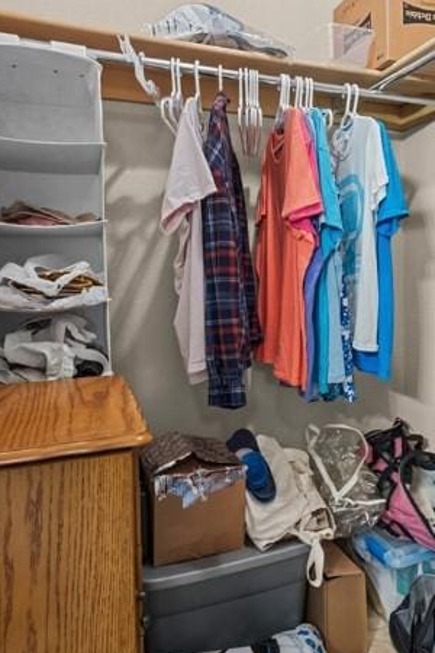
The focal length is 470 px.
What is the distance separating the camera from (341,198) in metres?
1.48

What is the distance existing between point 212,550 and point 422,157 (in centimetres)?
153

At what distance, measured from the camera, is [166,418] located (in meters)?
1.81

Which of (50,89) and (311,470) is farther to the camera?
(311,470)

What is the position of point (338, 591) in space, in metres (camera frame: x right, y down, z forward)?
(0.37, 0.77, 1.51)

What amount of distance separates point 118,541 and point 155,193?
3.94ft

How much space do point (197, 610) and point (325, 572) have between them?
39cm

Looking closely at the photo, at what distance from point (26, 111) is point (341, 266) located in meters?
1.04

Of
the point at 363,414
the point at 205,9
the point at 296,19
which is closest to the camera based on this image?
the point at 205,9

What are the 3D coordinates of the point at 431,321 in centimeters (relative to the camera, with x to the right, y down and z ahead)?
(82, -3, 175)

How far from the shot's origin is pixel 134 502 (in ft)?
2.60

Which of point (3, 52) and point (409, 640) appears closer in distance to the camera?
point (3, 52)

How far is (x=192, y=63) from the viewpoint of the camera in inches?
53.8

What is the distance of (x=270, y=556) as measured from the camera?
145 centimetres

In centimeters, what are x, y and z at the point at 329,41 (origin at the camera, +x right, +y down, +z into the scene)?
(43, -109, 162)

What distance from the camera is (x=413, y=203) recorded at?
1784mm

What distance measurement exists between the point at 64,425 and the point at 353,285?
3.15 ft

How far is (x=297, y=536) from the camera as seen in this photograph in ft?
4.91

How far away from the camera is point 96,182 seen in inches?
56.2

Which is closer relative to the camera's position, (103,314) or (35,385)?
(35,385)

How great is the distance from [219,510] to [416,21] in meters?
1.68

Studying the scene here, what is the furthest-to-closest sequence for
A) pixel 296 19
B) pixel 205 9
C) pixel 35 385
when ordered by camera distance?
pixel 296 19 → pixel 205 9 → pixel 35 385

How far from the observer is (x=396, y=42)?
1426 mm
